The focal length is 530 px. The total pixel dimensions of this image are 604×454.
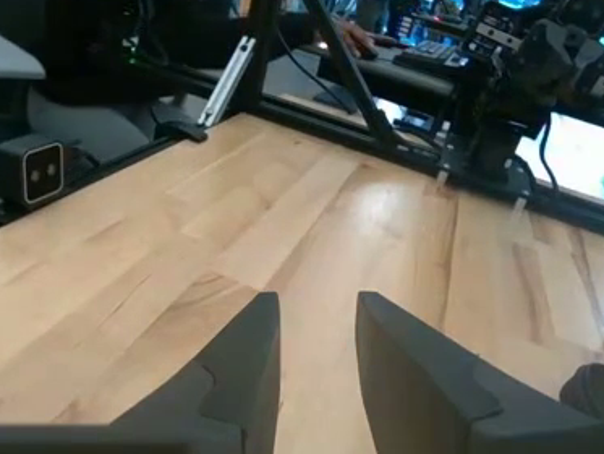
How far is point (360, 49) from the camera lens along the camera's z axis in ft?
3.701

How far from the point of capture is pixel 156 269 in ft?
1.250

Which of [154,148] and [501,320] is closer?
[501,320]

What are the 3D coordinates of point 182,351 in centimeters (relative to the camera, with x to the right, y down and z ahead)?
(-7.2, 7.4, 31.3)

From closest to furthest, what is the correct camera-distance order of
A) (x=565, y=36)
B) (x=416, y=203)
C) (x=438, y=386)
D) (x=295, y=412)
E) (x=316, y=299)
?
1. (x=438, y=386)
2. (x=295, y=412)
3. (x=316, y=299)
4. (x=565, y=36)
5. (x=416, y=203)

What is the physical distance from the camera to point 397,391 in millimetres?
83

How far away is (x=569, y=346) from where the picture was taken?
1.441ft

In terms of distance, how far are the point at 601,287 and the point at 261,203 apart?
36.4 cm

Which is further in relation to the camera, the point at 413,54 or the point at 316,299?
the point at 413,54

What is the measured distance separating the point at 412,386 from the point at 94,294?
303 millimetres

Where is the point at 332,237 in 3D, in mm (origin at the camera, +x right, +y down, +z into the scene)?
(28, 10, 501)

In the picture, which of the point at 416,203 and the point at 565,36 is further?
the point at 416,203

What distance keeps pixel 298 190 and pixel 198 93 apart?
323 millimetres

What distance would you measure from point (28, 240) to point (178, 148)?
0.265 m

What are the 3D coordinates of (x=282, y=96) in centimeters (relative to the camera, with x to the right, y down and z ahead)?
(-3.3, -21.3, 85.5)

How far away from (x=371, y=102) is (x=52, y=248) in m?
0.501

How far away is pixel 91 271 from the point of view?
359 millimetres

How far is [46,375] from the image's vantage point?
10.64 inches

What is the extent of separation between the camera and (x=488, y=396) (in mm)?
66

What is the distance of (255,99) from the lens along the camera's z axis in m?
0.793

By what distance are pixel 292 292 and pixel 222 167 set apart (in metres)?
0.233

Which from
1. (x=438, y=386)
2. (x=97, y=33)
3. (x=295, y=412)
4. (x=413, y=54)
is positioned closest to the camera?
(x=438, y=386)

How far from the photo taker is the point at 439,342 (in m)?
0.083
